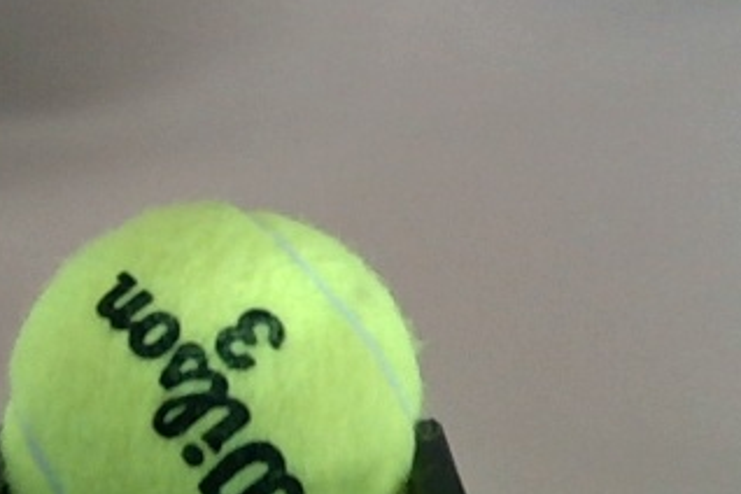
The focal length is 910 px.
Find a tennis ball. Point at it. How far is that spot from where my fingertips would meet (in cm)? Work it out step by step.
Where the fingertips would meet: pixel (218, 457), depth ≈ 16.4 cm
Tennis ball: pixel (217, 392), depth ≈ 11.8 cm
Ahead = object depth − fingertip depth = 11.8 − 16.4 = -4.6 cm
Right of the fingertips ≈ 0.3 cm
Down from the fingertips ≈ -2.5 cm
Straight-line distance = √(ahead² + right² + down²) = √((-4.6)² + 0.3² + (-2.5)²) = 5.2 cm
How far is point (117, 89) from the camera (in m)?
0.360
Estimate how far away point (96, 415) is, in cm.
12.0
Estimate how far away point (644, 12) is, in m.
0.363
